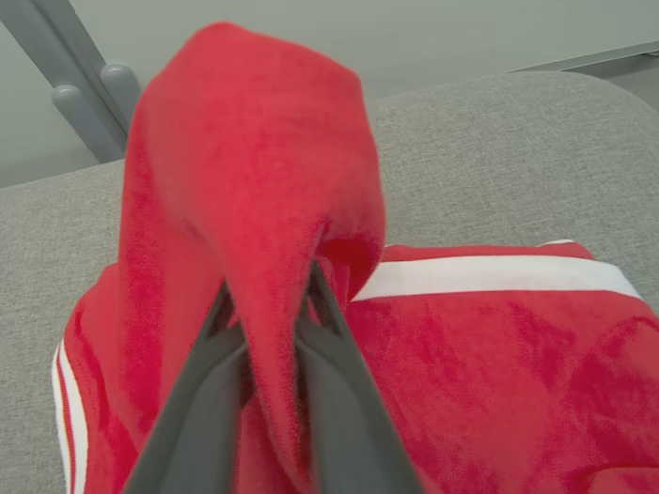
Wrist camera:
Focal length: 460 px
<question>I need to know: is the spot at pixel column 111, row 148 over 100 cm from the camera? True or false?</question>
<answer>False</answer>
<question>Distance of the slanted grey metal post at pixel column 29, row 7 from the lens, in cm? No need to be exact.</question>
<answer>38 cm, roughly.</answer>
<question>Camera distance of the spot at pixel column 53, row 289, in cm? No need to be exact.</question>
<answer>Estimated at 23 cm.</answer>
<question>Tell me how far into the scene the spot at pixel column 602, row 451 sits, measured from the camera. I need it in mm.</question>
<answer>Somewhere near 174 mm.</answer>
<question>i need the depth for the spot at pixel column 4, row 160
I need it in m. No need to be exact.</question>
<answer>Close to 0.54 m.</answer>
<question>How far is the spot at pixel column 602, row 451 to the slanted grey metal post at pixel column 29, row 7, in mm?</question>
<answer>About 514 mm.</answer>
